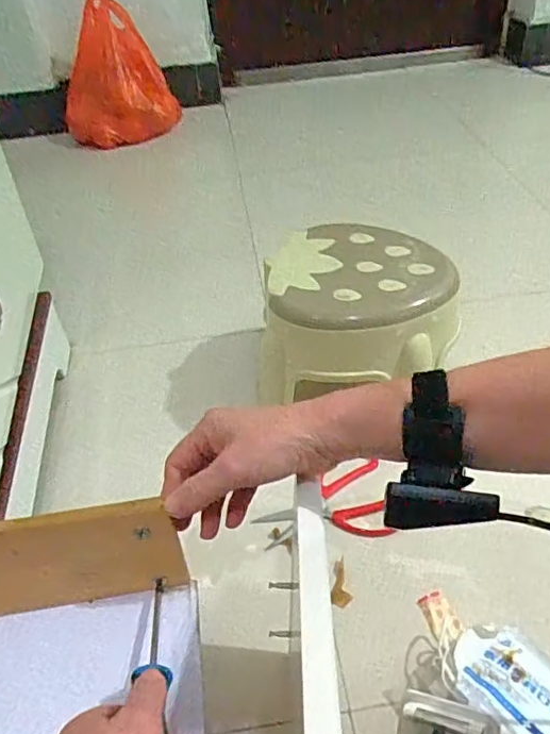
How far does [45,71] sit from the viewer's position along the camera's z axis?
5.396 feet

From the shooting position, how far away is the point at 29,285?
895 millimetres

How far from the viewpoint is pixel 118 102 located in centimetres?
162.7

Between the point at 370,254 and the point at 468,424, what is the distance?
457 mm

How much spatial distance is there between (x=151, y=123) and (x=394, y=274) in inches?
46.48

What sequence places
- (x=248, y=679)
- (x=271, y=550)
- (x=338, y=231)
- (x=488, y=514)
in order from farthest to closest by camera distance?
(x=338, y=231), (x=271, y=550), (x=248, y=679), (x=488, y=514)

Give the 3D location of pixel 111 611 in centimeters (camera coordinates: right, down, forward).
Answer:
(-12.6, 18.8, 45.8)

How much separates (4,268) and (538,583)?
785 mm

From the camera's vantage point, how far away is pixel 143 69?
1.592 metres

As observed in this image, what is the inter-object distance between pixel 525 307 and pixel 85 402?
73.9 cm

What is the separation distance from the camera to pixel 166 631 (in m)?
0.443

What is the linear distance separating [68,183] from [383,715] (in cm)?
140.7

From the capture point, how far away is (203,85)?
1.887 m

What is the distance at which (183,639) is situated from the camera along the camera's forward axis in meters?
0.443

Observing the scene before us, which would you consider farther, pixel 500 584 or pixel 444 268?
pixel 444 268

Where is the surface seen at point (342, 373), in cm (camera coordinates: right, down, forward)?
(8.2, 0.9, 73.2)

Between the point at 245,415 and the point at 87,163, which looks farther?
the point at 87,163

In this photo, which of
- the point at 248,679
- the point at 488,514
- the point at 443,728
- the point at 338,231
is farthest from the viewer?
the point at 338,231

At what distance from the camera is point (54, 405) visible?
0.912 m

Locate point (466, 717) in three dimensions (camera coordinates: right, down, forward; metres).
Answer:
(0.148, 0.271, 0.452)

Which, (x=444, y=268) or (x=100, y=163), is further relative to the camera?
(x=100, y=163)

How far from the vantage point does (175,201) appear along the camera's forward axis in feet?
5.335

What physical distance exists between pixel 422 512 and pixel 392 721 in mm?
286
